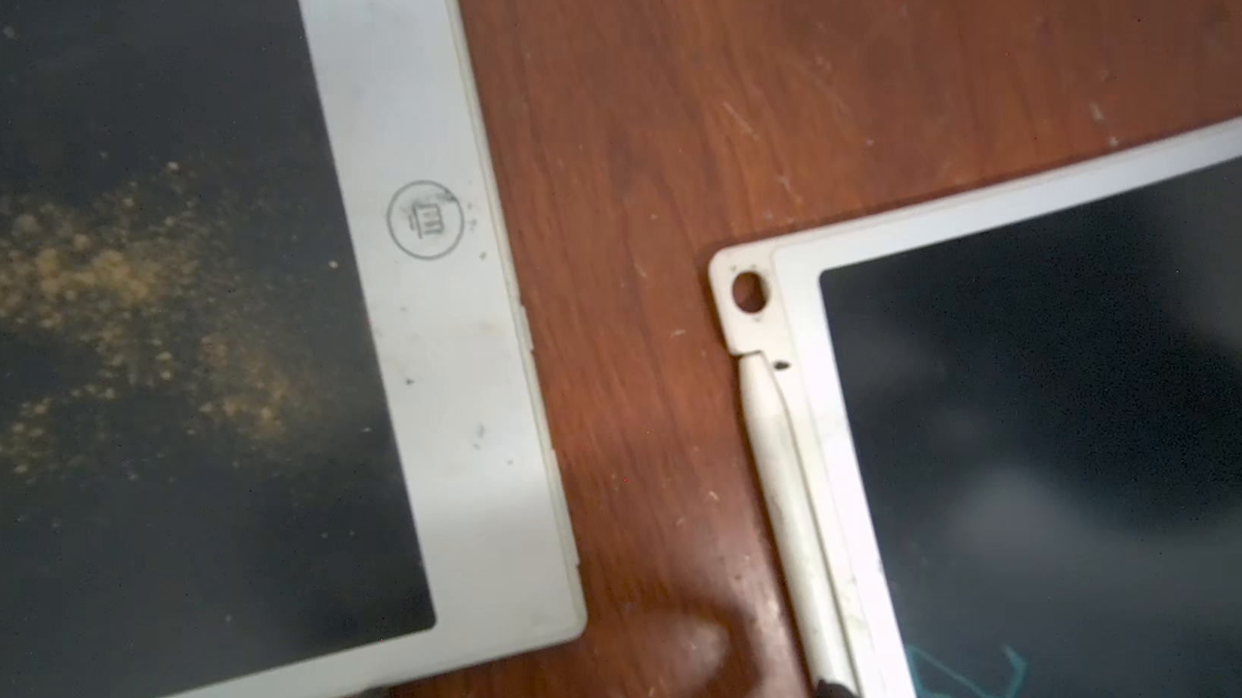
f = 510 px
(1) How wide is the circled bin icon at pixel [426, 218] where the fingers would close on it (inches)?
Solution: Approximately 0.5 inches.
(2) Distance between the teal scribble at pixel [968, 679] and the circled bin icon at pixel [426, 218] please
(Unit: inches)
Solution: Approximately 5.6 inches.
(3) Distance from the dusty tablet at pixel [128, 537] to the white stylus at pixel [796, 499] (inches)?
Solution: Approximately 4.8 inches.
